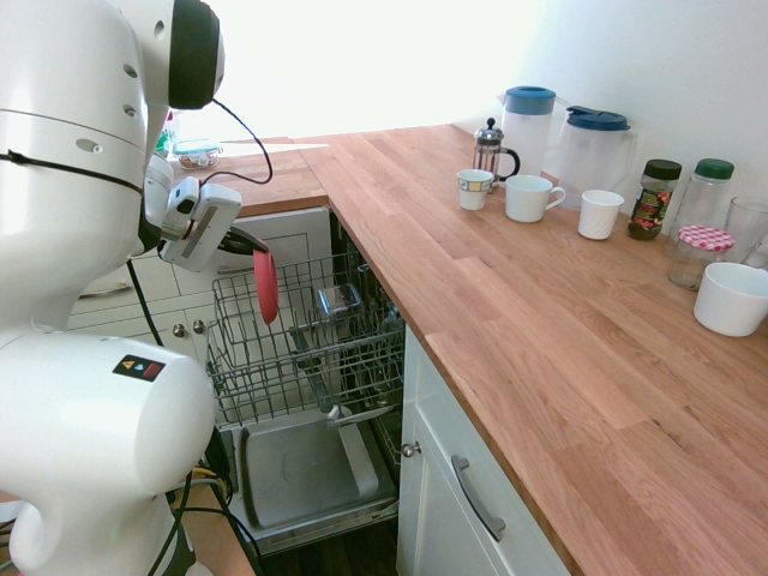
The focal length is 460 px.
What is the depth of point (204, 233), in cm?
91.5
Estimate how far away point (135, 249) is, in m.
0.733
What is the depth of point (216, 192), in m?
0.871
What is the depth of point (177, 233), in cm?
86.8
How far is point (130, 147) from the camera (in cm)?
59.0
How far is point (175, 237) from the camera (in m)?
0.873
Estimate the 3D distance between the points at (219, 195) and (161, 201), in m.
0.128
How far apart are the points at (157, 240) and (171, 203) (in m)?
0.133
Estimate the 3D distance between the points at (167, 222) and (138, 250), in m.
0.125
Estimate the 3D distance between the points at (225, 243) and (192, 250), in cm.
6.4
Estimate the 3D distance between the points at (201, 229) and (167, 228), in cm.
6.7
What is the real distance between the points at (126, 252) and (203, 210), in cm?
17.8
